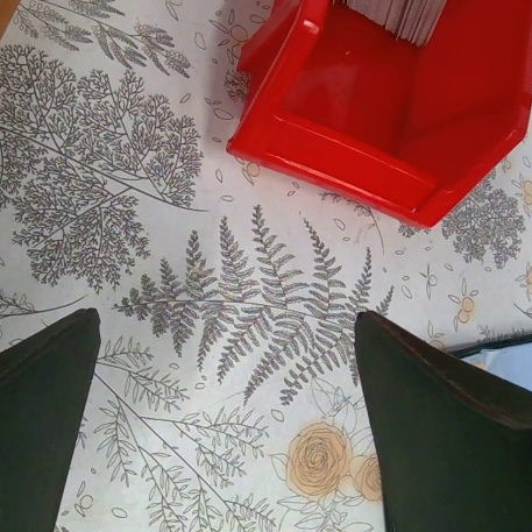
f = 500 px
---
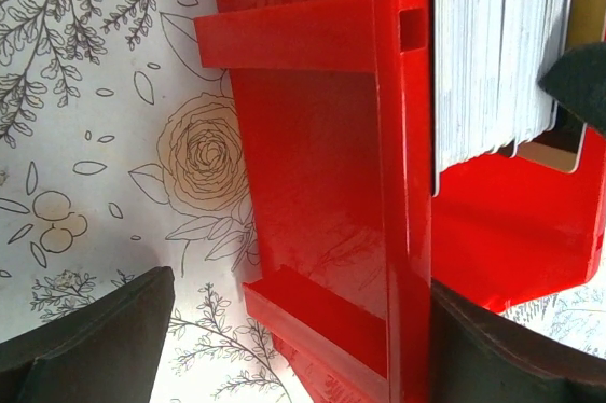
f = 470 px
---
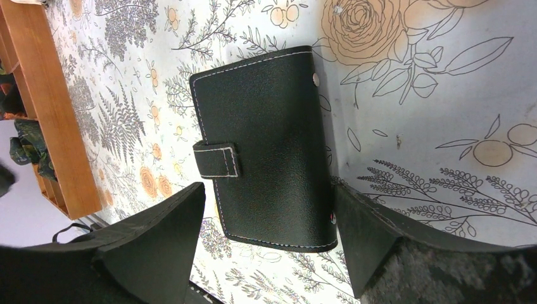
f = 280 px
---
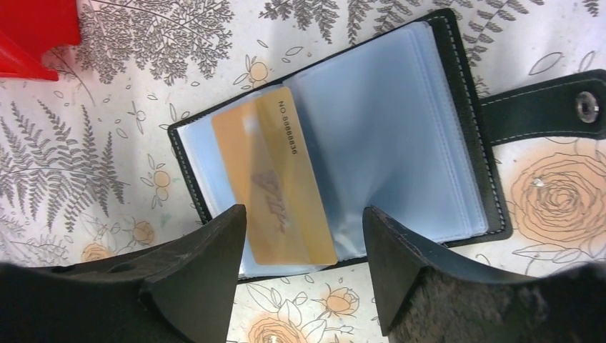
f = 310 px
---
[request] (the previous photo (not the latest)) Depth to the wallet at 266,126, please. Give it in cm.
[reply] 14.1 centimeters
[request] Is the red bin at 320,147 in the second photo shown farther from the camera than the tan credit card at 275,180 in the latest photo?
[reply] no
